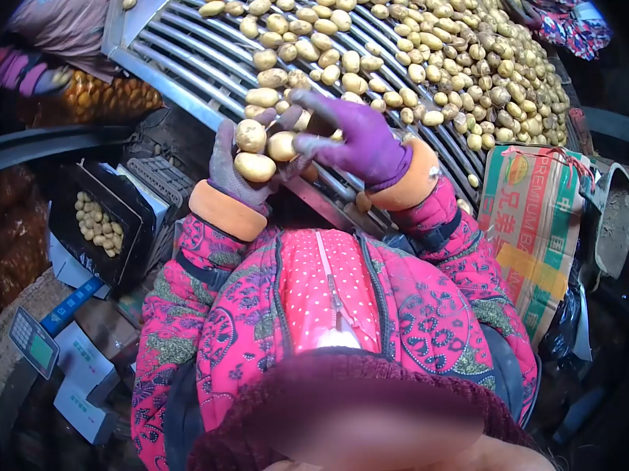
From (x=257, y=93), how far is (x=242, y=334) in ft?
1.21

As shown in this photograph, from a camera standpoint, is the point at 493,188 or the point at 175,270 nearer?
the point at 175,270

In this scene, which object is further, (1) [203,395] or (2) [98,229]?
(2) [98,229]

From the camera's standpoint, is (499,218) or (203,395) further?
(499,218)

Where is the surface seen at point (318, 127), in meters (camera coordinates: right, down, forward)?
(0.005, -0.133, 0.280)

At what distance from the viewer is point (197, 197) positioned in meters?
0.29

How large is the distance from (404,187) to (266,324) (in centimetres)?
18.8

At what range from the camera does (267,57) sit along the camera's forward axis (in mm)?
318

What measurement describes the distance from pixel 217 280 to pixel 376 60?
0.45m

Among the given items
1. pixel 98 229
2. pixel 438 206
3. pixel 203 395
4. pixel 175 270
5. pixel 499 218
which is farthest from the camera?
pixel 98 229

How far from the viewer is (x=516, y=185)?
0.34 m

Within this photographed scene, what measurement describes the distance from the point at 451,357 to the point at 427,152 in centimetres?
20.6

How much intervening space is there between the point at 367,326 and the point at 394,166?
16.1 cm

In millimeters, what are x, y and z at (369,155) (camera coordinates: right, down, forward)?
(56, -82, 234)

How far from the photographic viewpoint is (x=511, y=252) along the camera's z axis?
33.8 centimetres

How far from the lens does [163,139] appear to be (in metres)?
1.01

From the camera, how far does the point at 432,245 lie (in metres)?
0.29

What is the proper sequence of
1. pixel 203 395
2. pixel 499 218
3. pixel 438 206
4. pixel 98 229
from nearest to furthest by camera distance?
pixel 203 395, pixel 438 206, pixel 499 218, pixel 98 229

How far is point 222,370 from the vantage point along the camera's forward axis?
0.15m

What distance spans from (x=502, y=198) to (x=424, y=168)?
300mm

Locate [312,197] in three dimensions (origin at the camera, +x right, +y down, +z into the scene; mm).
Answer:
(-4, -63, 398)

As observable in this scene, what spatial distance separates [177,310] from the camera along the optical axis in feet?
0.87

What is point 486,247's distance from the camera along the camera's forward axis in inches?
11.03
